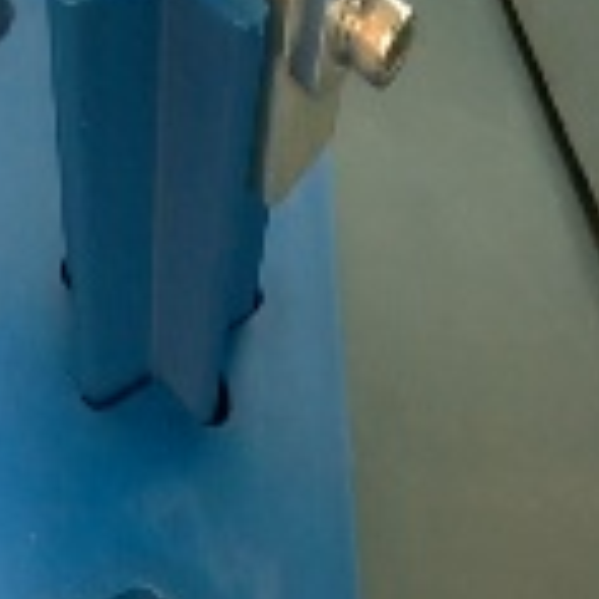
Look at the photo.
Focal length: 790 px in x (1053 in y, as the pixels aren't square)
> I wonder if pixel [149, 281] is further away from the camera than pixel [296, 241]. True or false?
False
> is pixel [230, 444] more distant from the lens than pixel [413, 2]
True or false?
False
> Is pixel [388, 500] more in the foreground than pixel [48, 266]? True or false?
False
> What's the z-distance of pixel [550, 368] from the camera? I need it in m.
0.264 metres
